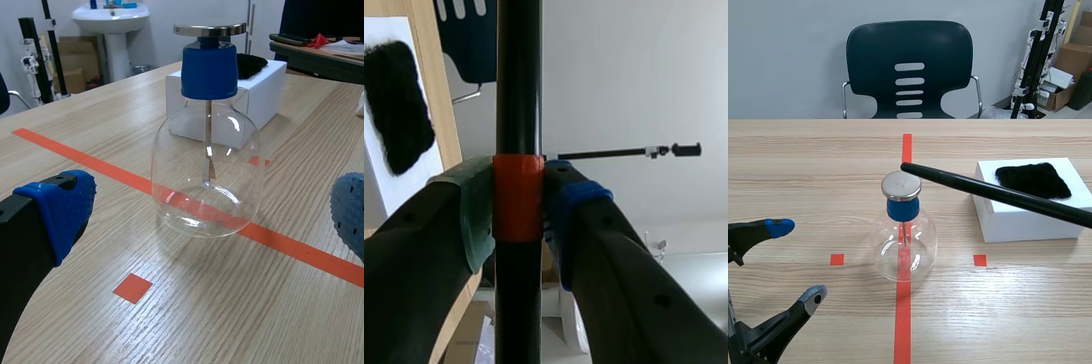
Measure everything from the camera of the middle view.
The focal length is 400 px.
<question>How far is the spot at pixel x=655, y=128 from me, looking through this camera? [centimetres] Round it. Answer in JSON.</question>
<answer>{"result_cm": 192}</answer>
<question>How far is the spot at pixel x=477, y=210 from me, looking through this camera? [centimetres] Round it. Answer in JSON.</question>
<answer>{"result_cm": 11}</answer>
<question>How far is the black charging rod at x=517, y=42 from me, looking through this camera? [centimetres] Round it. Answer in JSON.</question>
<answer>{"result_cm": 11}</answer>
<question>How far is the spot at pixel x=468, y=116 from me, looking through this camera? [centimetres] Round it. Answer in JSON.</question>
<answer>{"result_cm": 180}</answer>
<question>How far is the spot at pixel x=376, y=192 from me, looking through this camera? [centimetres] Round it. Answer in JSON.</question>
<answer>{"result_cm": 30}</answer>
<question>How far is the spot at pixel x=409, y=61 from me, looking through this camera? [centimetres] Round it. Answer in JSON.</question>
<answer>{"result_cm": 34}</answer>
